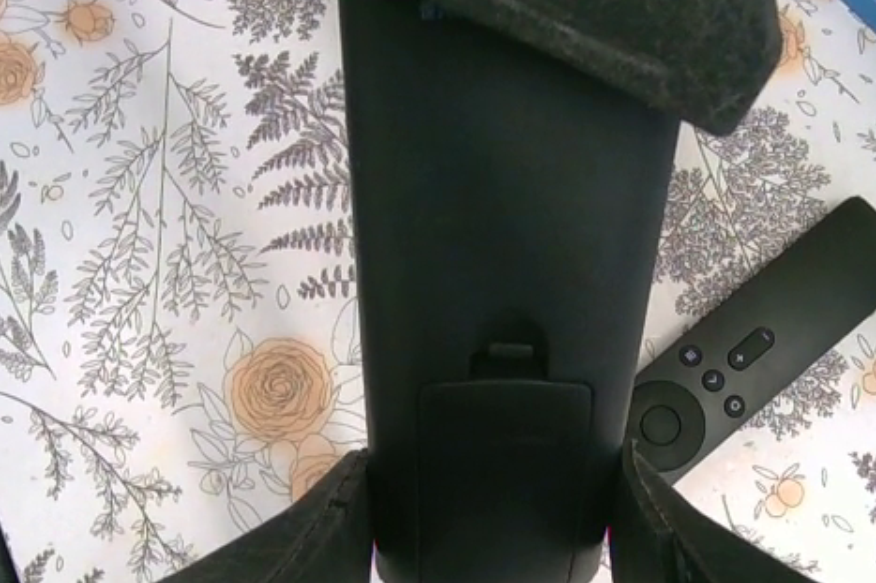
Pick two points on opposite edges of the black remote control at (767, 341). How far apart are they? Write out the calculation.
True span ≈ 3.7 cm
Edges: (730, 297), (797, 376)
Apparent span = √((797 − 730)² + (376 − 297)²) = 104 px
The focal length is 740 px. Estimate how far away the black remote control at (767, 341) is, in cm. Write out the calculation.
Distance = focal length × true span ÷ apparent span = 740 × 3.7 ÷ 104 = 26.3 cm
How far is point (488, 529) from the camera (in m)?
0.129
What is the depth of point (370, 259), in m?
0.108
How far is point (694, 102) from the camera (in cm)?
8.9
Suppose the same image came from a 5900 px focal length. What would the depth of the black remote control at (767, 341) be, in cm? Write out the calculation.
Distance = focal length × true span ÷ apparent span = 5900 × 3.7 ÷ 104 = 209.9 cm
